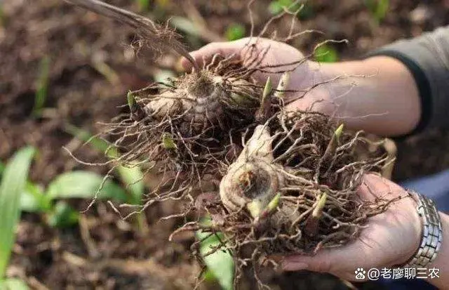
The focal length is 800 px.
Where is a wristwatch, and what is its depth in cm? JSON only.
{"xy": [427, 233], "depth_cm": 68.6}
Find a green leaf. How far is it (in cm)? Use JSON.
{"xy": [83, 187], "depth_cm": 88.2}
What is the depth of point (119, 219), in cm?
94.9
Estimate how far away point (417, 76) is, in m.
0.841
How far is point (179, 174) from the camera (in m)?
0.735
